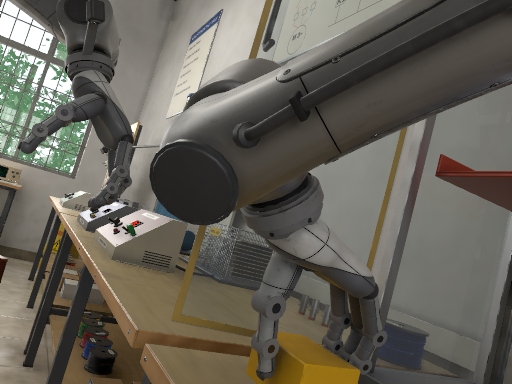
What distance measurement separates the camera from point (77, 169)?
16.389ft

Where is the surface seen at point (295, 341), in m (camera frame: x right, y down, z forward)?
(0.038, 0.144, 0.412)

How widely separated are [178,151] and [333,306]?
267 millimetres

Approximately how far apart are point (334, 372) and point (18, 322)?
293.8 centimetres

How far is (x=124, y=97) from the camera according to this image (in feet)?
16.680

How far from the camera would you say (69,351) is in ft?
4.594

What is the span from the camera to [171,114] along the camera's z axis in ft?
12.225

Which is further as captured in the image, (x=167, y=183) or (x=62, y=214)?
(x=62, y=214)

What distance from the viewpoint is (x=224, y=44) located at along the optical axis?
3.025m

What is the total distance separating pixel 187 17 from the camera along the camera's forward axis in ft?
14.499

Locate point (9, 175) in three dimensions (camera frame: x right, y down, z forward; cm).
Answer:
(-251.8, -16.9, 436.1)

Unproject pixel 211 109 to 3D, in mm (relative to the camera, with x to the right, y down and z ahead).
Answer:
(-23, -43, 222)

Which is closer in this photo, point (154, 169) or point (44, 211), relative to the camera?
point (154, 169)

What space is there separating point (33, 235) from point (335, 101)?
16.968 feet

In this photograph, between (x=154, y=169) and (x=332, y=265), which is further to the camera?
(x=332, y=265)

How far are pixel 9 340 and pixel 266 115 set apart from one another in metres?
2.757

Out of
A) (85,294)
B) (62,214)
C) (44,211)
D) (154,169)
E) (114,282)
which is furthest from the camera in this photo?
(44,211)

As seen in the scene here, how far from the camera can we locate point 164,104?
4.148m

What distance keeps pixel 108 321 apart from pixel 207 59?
78.59 inches

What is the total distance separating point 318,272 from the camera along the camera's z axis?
379 mm

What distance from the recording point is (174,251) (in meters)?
1.201

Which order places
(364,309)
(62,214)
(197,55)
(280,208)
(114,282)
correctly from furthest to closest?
1. (197,55)
2. (62,214)
3. (114,282)
4. (364,309)
5. (280,208)

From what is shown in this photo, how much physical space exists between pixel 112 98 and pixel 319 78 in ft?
1.487
